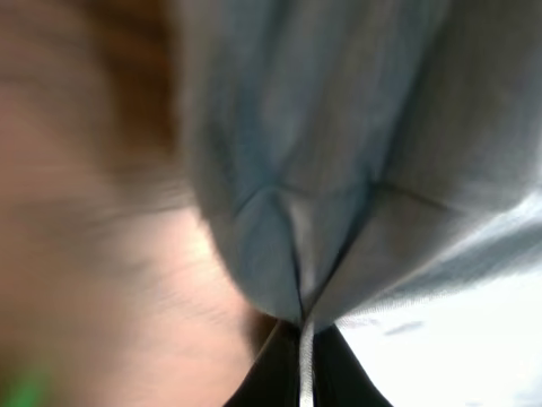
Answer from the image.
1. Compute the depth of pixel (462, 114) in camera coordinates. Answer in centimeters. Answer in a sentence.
Pixel (462, 114) sits about 8.2 cm away.
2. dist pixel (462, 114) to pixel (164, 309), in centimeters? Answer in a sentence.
I get 9.4 cm.
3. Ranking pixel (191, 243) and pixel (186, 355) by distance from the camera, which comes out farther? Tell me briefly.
pixel (186, 355)
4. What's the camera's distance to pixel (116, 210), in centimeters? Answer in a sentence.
Its depth is about 8.7 cm.
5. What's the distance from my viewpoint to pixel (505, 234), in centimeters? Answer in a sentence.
The depth is 10.1 cm.
